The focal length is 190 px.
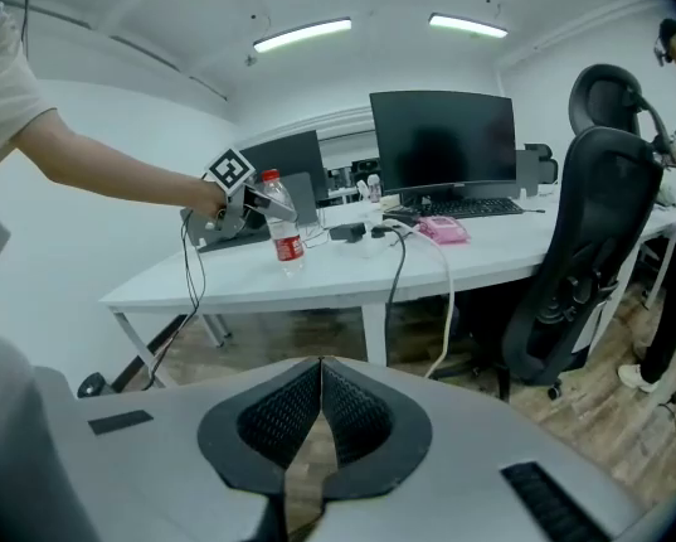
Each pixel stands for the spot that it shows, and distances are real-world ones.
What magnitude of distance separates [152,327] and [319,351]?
160.1cm

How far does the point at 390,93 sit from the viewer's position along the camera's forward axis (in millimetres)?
491

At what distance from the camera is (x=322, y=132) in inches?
114.40

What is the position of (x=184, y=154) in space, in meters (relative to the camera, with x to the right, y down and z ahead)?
(-1.865, -1.419, 1.690)

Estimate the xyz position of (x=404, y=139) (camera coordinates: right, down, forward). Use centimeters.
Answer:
(23.8, -45.4, 56.7)

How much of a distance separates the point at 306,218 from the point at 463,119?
30.38 inches

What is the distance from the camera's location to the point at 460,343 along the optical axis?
0.982 meters

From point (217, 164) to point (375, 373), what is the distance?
36.2cm

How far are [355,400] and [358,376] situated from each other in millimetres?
12

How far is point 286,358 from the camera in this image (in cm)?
114.0

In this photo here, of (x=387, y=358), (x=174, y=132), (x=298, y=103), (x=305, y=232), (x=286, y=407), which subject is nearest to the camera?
(x=286, y=407)

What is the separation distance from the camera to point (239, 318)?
1590mm

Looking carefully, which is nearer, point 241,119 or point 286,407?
point 286,407

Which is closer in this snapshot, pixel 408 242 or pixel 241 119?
pixel 408 242

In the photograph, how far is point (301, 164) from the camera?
87.8cm

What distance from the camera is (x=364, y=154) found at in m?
3.237

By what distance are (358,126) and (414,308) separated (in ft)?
10.294

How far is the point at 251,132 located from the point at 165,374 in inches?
148.99

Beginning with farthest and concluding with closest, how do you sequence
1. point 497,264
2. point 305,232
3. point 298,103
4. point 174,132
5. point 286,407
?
point 298,103 → point 174,132 → point 305,232 → point 497,264 → point 286,407

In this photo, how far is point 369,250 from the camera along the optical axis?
44.4 centimetres

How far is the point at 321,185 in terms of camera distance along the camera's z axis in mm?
924

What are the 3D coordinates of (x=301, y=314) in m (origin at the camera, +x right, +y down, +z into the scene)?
(-0.297, 0.358, 1.531)

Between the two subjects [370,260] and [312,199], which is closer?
[370,260]
